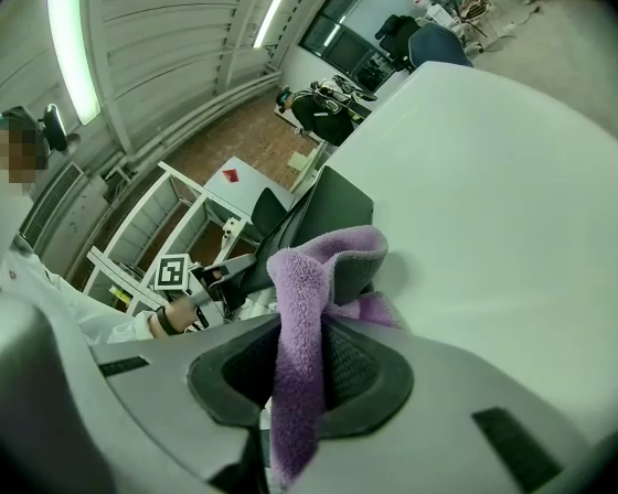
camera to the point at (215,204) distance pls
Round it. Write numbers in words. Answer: one hundred forty-one centimetres
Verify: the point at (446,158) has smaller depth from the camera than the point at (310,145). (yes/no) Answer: yes
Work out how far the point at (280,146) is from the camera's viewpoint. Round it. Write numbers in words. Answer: two hundred seventy-two centimetres
